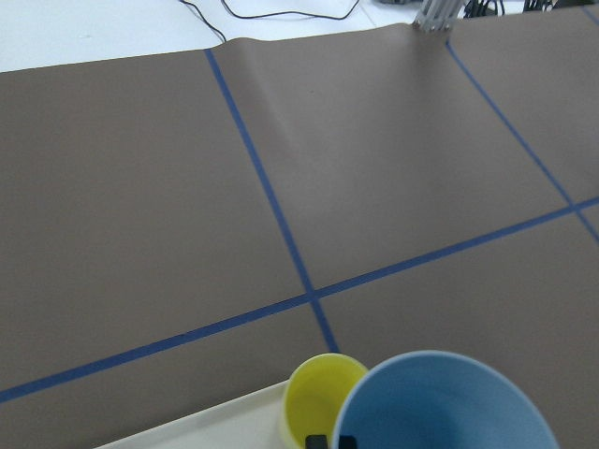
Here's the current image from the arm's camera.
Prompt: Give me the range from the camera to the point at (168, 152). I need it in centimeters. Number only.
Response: 50.7

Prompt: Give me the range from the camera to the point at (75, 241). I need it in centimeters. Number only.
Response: 43.3

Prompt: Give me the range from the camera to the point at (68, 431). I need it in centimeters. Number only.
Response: 34.7

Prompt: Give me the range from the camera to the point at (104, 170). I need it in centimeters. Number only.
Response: 48.1

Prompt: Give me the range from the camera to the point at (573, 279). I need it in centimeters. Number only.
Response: 49.3

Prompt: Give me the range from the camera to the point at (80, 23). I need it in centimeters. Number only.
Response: 75.5

